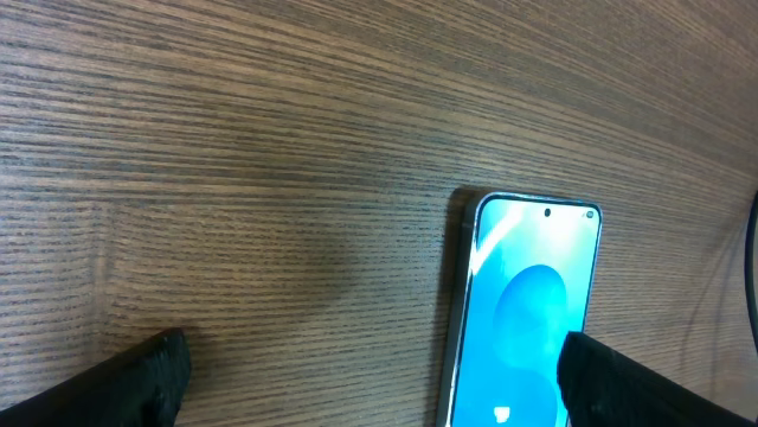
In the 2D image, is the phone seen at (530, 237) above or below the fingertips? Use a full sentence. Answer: In the 2D image, the phone seen at (530, 237) is above the fingertips.
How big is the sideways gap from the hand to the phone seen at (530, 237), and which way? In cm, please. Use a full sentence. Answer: Lining my fingers up with the phone seen at (530, 237) takes a sideways move of 5.8cm to the right.
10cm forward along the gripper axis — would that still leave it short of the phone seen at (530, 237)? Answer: no
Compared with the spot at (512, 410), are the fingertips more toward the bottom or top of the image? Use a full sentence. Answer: The fingertips are nearer the top of the image than the spot at (512, 410).
